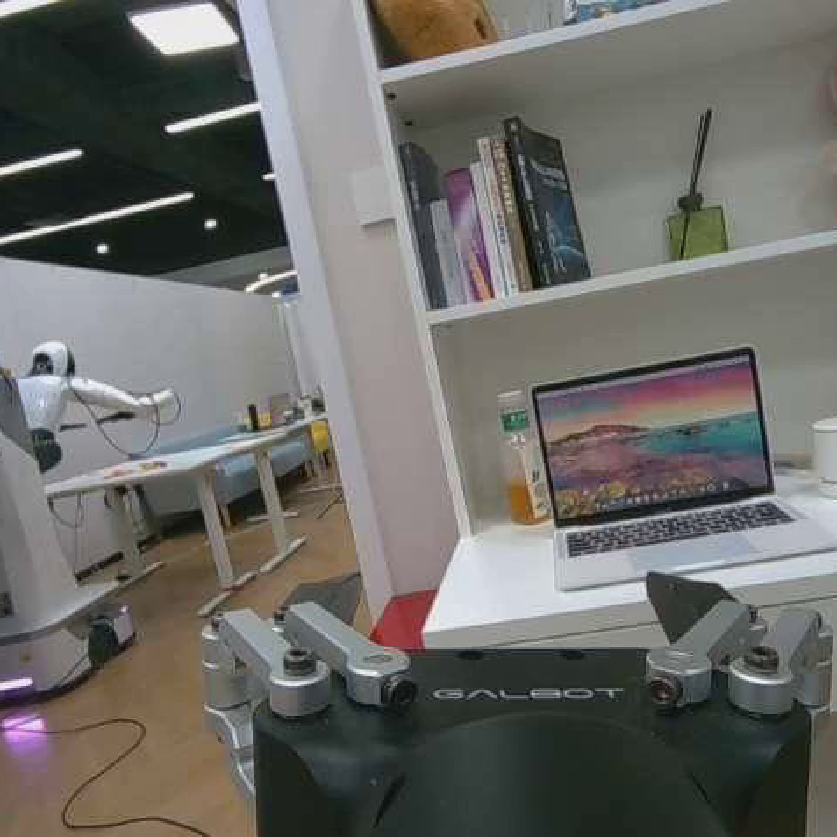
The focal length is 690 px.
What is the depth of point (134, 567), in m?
4.179
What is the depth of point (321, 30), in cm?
118.2
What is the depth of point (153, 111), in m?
6.057
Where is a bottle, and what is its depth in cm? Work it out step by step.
Position in the image: (525, 478)
Opposite edges: (514, 392), (529, 523)
Size in pixels = sqrt((529 - 514)^2 + (523 - 392)^2) = 132 px
Physical size: about 19.6 cm
Depth = focal length * physical size / size in pixels = 690 * 19.6 / 132 = 102.5 cm
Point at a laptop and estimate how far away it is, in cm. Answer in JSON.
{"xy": [653, 448], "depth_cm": 91.3}
